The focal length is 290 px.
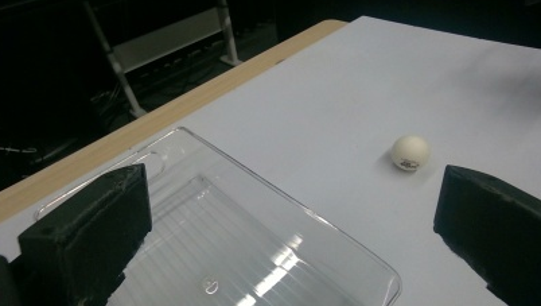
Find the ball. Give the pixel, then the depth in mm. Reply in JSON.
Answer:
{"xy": [411, 153], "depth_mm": 313}

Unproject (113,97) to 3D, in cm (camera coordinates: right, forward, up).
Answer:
(-91.4, 167.4, 32.2)

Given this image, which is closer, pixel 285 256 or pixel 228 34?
pixel 285 256

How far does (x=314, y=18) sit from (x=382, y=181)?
94.9 cm

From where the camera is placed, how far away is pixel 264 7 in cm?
249.9

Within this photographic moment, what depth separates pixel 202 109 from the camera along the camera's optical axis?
47.7cm

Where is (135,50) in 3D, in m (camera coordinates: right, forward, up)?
(-0.766, 1.629, 0.579)

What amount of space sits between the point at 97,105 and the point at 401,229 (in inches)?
68.71

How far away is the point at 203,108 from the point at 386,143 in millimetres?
285

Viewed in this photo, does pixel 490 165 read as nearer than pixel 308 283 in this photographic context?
No

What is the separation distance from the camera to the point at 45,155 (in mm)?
1310

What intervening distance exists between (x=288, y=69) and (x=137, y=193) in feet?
1.655

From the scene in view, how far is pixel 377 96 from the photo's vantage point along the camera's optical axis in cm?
45.4

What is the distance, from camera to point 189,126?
447 millimetres

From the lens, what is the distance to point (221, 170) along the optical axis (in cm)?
36.8

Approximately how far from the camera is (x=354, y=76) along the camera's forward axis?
0.506 metres

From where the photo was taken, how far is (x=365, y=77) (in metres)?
0.497

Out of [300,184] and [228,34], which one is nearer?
[300,184]
